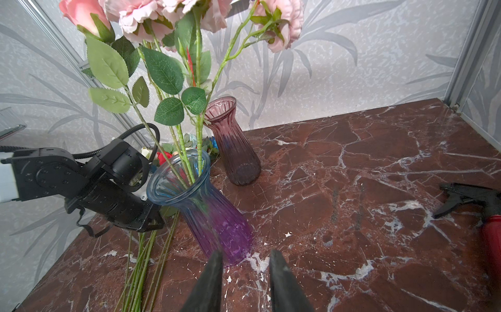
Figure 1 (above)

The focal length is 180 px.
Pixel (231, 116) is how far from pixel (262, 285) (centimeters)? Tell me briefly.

About 31.9 cm, straight-line.

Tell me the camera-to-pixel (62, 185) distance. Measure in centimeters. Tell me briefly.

Looks like 27.2 cm.

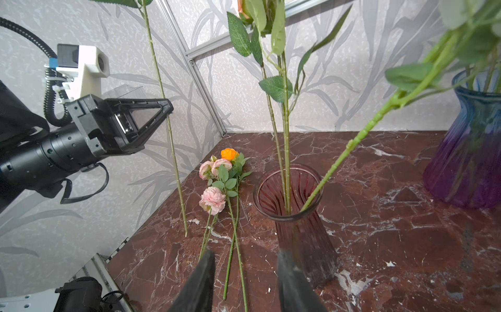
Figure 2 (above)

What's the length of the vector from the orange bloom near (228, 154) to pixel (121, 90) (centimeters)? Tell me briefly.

It comes to 44.5 cm.

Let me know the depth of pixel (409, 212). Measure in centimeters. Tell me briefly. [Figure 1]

Roughly 32.5 cm.

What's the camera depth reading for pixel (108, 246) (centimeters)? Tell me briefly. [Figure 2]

That's 65.3 cm.

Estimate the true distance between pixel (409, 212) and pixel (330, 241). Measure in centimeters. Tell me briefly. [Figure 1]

About 15.1 cm apart.

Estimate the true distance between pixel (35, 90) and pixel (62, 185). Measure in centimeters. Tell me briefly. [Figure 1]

59.5 cm

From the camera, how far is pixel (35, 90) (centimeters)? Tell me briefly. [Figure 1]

Estimated at 59.8 cm.

